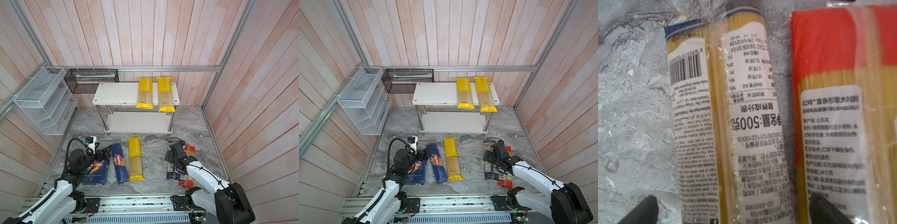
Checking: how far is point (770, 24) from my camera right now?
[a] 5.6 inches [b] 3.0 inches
[a]

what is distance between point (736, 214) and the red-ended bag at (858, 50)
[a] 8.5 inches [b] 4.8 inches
[b]

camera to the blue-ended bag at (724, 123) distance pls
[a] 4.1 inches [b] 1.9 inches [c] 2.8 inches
[a]

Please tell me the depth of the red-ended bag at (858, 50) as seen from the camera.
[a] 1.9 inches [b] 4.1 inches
[b]

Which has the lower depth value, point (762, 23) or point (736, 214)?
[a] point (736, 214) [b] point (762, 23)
[a]

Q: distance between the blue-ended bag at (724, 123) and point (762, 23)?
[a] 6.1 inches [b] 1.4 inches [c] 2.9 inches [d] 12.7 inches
[c]

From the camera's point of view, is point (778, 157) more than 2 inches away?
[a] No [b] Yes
[b]

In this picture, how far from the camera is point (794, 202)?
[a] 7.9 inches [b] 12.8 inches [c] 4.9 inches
[c]

